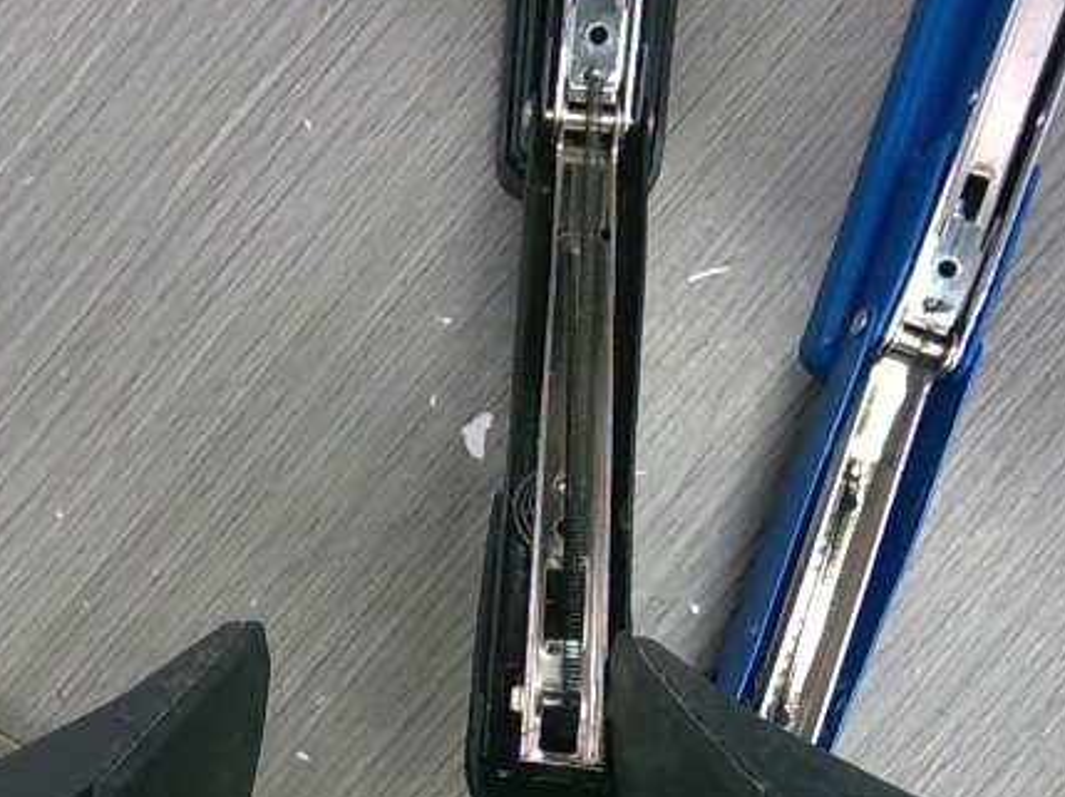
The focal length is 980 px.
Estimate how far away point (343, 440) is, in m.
0.223
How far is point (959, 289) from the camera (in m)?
0.196
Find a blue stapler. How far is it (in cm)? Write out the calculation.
Pixel: (947, 187)
Edge pixels: (821, 293), (981, 347)
Span in pixels = sqrt((981 - 821)**2 + (347 - 293)**2) = 169 px
Physical span ~ 3.6 cm
Depth = focal length * physical span / span in pixels = 980 * 3.6 / 169 = 20.9 cm
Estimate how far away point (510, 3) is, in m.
0.220
